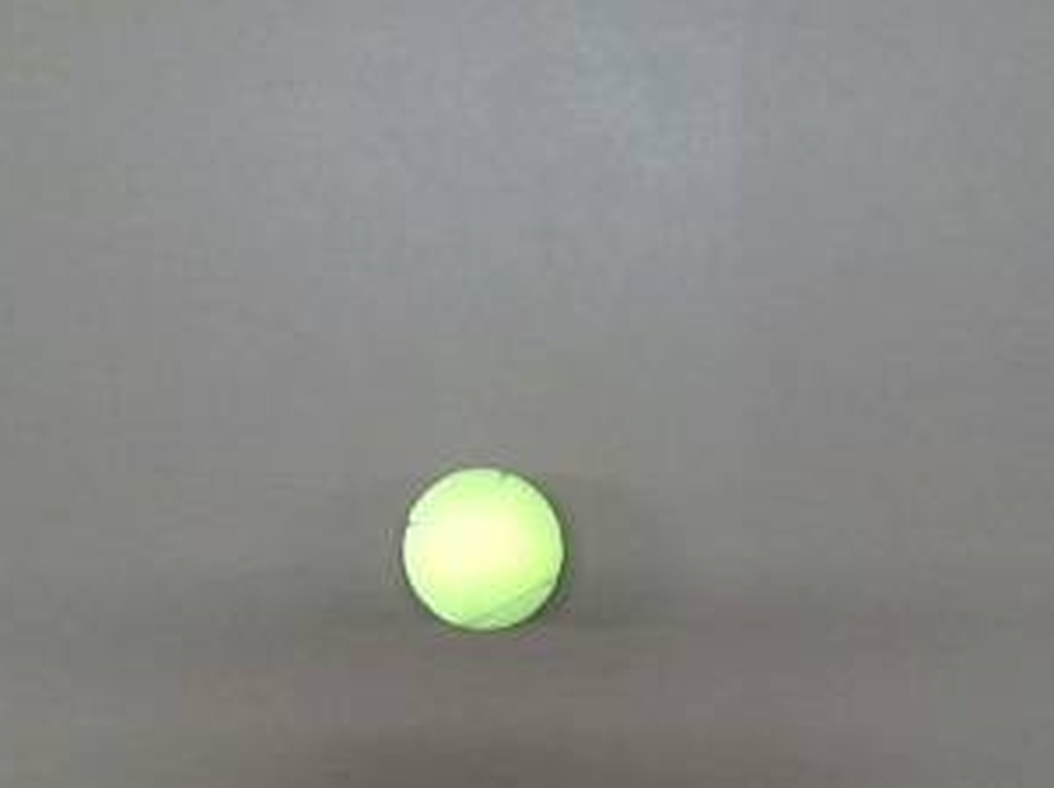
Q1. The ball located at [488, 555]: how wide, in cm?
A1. 6.7 cm

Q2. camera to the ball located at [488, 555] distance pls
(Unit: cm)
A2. 54.0 cm

